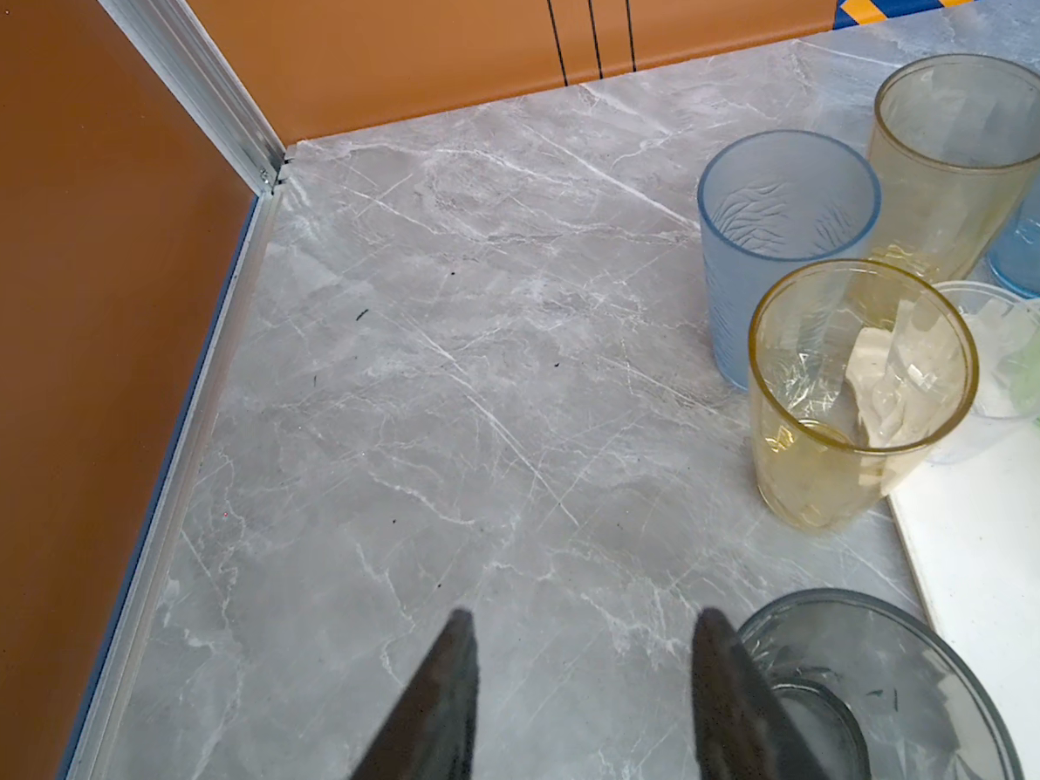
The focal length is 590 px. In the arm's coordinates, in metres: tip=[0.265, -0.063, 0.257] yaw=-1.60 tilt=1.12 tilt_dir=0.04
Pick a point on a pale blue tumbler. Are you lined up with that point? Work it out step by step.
Pale blue tumbler: at (790, 190)
Going straight down, the gripper lands at: (655, 741)
Error right in the image ≈ 0.098 m
Error up in the image ≈ 0.228 m
Image right, in the arm's axes = (cos(yaw), sin(yaw)) = (cos(-1.60), sin(-1.60)) = (-0.029, -1.000)
Image up, in the arm's axes = (-sin(yaw), cos(yaw)) = (1.000, -0.029)
Move = error right × image right + error up × image up = 0.098 × (-0.029, -1.000) + 0.228 × (1.000, -0.029) = (0.225, -0.105) m
Target = tip + move = (0.265, -0.063) + (0.225, -0.105) = (0.490, -0.168) m
Distance to move = √(0.225² + (-0.105)²) = 0.248 m
Lined up (within 0.02 m)? 0.248 ≥ 0.02, so no
